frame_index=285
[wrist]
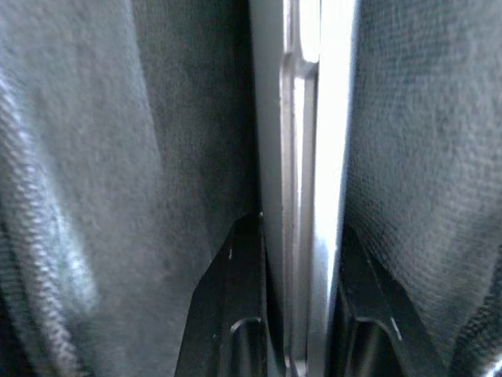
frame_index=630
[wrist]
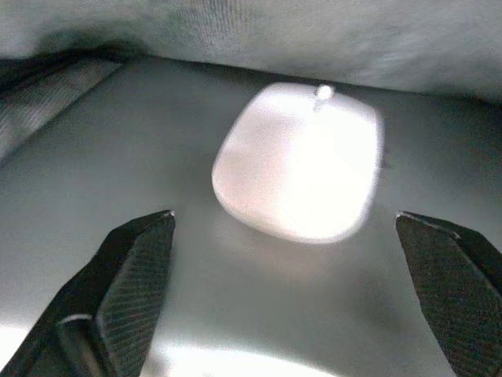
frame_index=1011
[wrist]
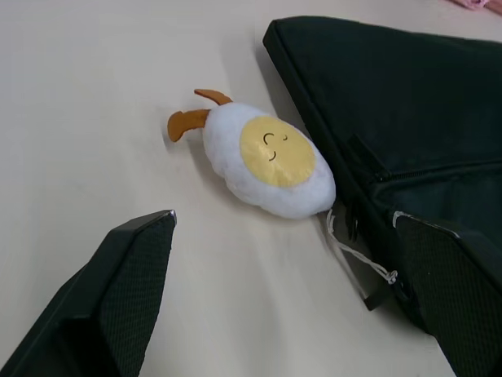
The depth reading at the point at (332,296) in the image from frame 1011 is 18.5 cm.
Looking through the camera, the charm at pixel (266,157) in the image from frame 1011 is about 18.5 cm away.
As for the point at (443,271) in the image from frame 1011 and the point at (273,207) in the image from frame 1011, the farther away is the point at (273,207) in the image from frame 1011.
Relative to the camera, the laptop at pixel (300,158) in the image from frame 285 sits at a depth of 5.5 cm.
